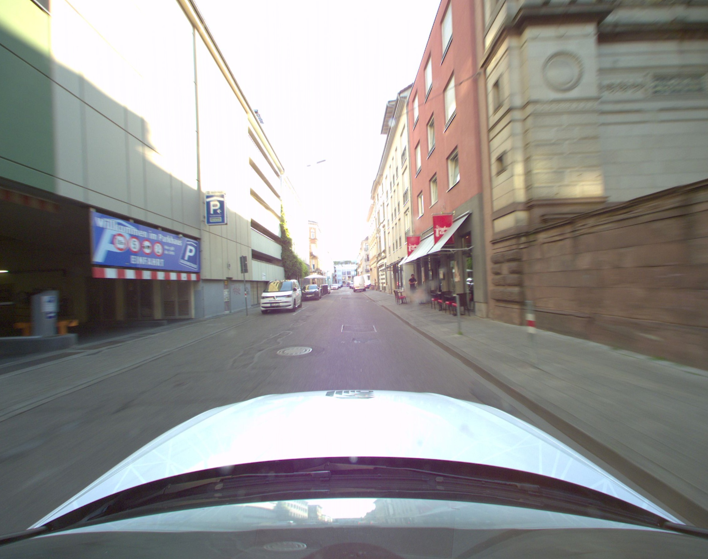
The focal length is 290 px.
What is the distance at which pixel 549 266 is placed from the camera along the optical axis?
697 cm

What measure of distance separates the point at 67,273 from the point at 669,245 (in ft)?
69.3

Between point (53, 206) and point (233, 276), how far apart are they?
10485mm

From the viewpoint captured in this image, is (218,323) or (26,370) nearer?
(26,370)

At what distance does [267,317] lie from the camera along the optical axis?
14.5m

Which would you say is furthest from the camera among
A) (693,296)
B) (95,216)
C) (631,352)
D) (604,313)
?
(95,216)

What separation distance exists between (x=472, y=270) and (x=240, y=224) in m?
15.3

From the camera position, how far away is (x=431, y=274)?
15662mm

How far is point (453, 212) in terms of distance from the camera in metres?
12.3

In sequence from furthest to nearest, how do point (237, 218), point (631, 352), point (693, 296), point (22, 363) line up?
1. point (237, 218)
2. point (22, 363)
3. point (631, 352)
4. point (693, 296)

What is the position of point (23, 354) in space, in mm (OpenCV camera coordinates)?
(-8368, 1858, 7111)

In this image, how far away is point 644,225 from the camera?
4.73m

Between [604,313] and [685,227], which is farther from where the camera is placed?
[604,313]

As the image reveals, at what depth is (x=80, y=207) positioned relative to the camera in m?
8.07

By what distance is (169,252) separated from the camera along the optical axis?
38.3 ft

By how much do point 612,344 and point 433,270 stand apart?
34.2ft

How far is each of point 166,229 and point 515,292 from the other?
1276 cm

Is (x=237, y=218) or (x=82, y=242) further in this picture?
(x=237, y=218)

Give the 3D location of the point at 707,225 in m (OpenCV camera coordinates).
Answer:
(4.62, -0.70, 3.96)

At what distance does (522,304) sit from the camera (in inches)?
315

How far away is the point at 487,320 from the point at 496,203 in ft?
11.8

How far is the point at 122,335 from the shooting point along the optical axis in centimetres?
967

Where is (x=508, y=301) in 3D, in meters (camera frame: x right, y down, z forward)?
(4.43, 0.64, 8.53)
